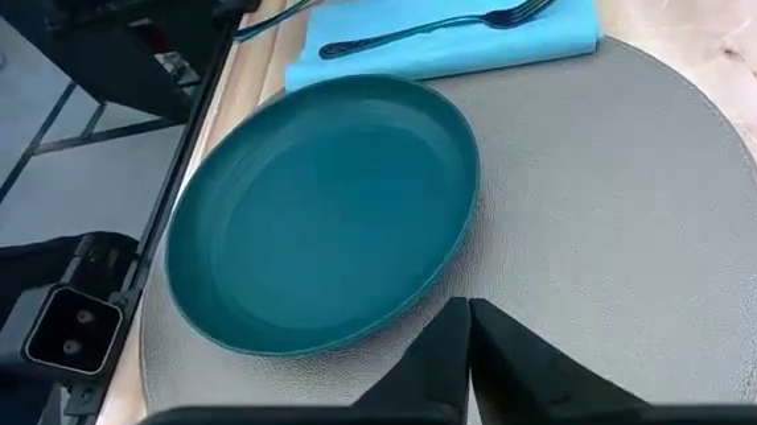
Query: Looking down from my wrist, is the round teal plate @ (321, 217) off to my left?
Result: yes
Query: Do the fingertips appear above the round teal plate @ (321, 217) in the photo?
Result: no
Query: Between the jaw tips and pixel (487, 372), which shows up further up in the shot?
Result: the jaw tips
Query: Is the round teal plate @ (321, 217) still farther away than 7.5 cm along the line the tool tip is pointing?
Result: yes
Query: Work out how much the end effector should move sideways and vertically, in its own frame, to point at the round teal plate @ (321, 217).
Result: 7.8 cm left and 2.7 cm down
